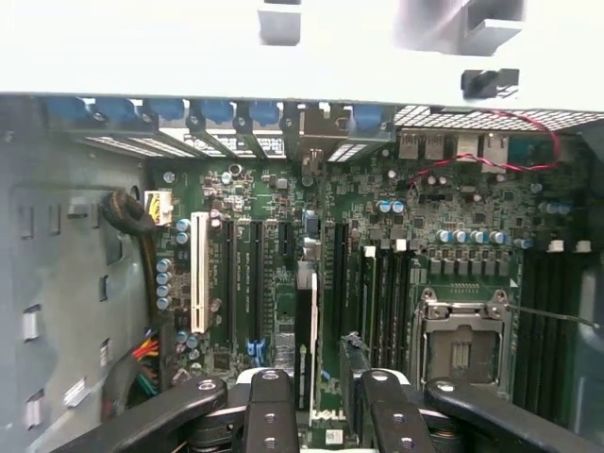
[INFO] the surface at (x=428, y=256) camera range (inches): 11
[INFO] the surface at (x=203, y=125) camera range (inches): 6
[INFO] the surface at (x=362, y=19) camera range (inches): 11
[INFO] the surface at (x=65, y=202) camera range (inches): 7
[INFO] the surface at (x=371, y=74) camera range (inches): 5
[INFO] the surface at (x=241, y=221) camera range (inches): 11
